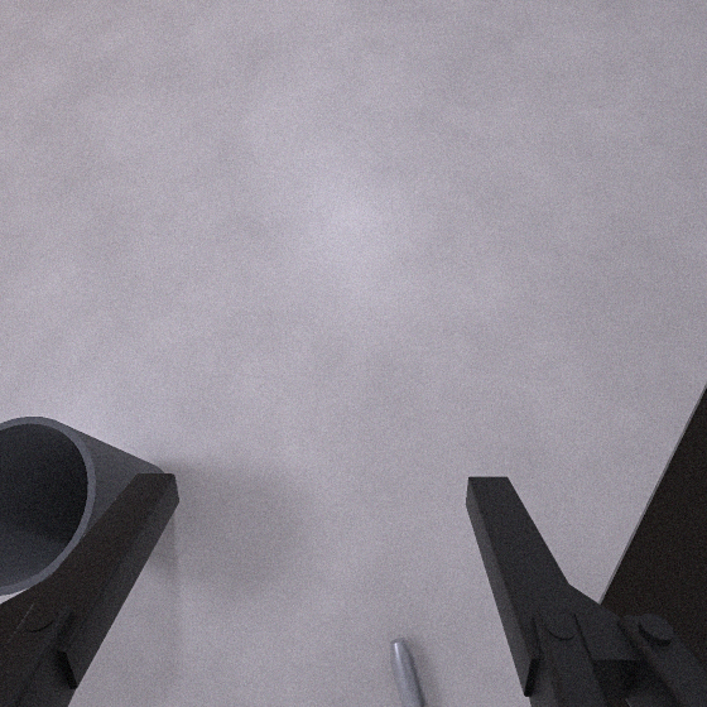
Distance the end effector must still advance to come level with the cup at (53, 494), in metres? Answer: 0.089
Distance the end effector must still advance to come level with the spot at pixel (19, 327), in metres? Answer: 0.186
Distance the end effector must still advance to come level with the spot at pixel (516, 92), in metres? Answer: 0.278
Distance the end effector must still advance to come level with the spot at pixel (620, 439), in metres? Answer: 0.119
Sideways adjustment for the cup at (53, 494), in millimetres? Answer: 143 left
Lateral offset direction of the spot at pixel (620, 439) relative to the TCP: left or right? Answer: right
